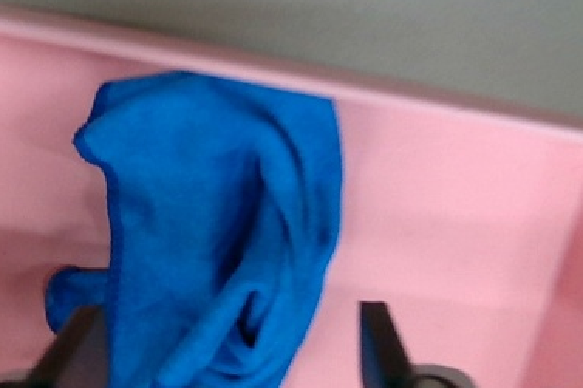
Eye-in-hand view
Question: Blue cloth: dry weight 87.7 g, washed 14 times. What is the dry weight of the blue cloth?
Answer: 87.7 g

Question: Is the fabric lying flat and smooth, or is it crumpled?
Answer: It is crumpled, with loose folds running through it.

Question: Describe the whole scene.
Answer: A rumpled blue cloth lies in a pink container, with bare pink surface to its right. A plain grey surface is visible beyond the container's edge at the top. Dark, blurry parts that look like gripper fingers show at the bottom.

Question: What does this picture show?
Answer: It shows a blue cloth lying in a pink container, with what look like dark gripper fingers at the bottom edge.

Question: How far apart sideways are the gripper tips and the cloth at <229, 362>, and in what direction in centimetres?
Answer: 0.6 to the left

